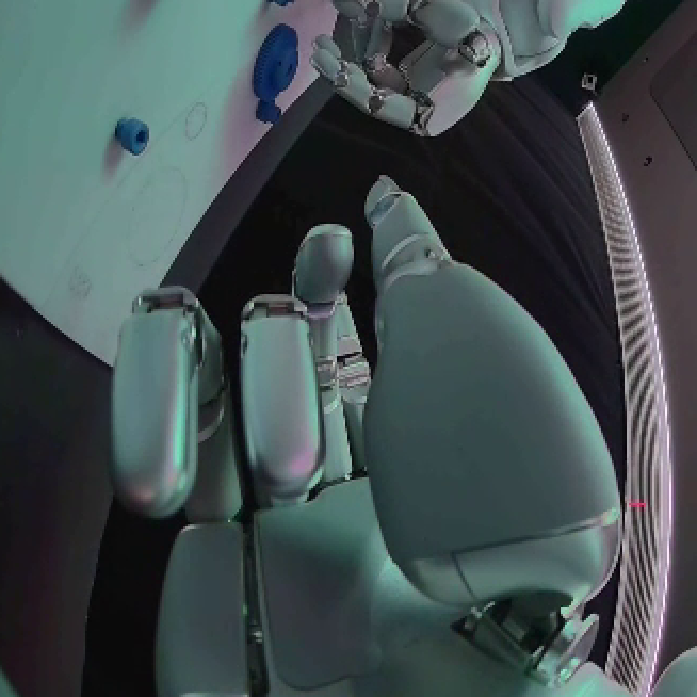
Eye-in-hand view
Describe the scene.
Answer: A pale robotic hand fills the foreground, and another robotic hand is visible at the top. To the upper left is a light-coloured table with some blue parts on it, including a toothed gear. Dark fabric lies behind the hands, and a bright strip curves down the right side.
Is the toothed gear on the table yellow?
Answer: No, the toothed gear is blue.
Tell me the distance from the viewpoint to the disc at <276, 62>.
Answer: approx. 19.1 cm
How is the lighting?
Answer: Dim, with a greenish tint
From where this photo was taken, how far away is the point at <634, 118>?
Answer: approx. 121.2 cm
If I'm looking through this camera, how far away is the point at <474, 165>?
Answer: approx. 95.4 cm
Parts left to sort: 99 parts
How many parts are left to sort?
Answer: 99 parts
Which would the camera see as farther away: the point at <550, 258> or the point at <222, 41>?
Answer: the point at <550, 258>
